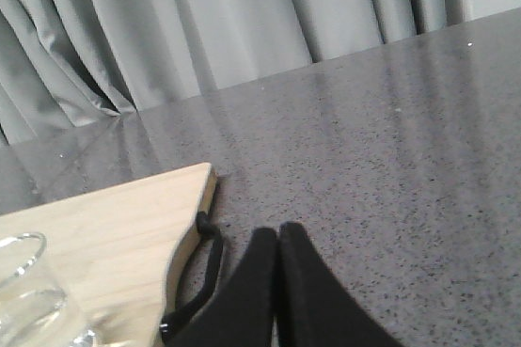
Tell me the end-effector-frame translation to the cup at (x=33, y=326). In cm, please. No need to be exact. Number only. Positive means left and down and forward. 11, 8, 7
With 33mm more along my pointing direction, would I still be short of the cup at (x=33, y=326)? Yep.
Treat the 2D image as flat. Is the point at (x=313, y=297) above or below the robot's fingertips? Below.
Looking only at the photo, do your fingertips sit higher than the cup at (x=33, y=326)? Yep.
